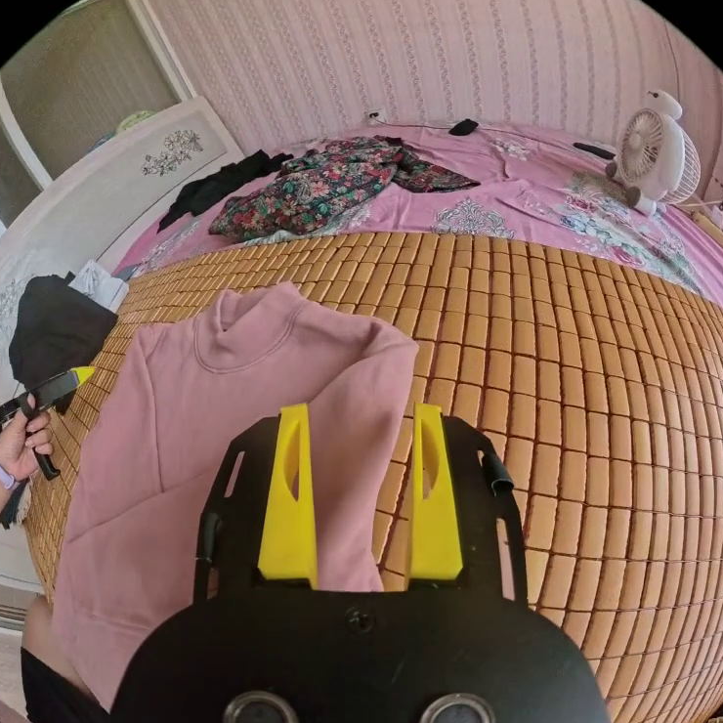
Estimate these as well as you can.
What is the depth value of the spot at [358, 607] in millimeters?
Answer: 39 millimeters.
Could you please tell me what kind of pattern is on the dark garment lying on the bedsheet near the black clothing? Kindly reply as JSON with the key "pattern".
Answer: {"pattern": "floral"}
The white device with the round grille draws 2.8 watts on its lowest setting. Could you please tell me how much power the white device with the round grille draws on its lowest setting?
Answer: 2.8 watts
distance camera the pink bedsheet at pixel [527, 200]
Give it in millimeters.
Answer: 430 millimeters.
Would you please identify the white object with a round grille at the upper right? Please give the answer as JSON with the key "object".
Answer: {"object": "fan"}
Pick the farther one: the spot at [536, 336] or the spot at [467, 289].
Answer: The spot at [467, 289].
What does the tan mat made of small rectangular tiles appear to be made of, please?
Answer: Bamboo or wood
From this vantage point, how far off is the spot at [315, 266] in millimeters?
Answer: 422 millimeters.
